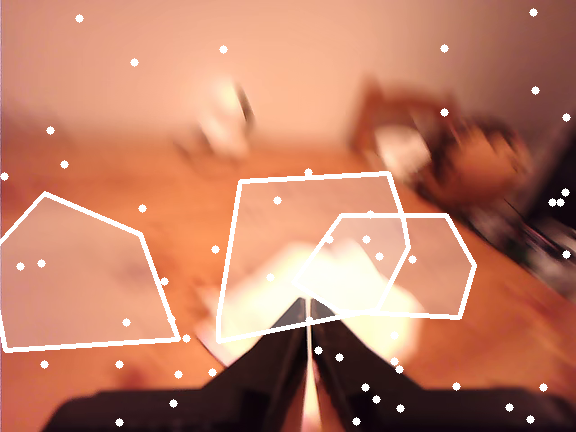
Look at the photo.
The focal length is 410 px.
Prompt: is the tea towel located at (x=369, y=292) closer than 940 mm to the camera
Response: Yes.

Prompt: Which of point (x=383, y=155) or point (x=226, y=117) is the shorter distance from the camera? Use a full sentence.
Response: Looking at point (x=383, y=155) and point (x=226, y=117), the camera sits closer to point (x=226, y=117).

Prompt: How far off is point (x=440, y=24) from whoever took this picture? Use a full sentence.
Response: In this image, the depth of point (x=440, y=24) is roughly 1016 mm.

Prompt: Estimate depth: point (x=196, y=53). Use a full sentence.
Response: The range from the camera to point (x=196, y=53) is 746 mm.

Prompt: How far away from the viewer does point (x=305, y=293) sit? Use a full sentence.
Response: In camera coordinates, point (x=305, y=293) has a depth of 495 mm.

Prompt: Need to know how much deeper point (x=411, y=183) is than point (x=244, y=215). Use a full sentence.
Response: Depth-wise, point (x=411, y=183) exceeds point (x=244, y=215) by 401 mm.

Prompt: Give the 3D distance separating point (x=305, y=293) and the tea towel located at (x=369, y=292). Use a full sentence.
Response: In the real scene, point (x=305, y=293) and the tea towel located at (x=369, y=292) are separated by 93 mm, point to point.

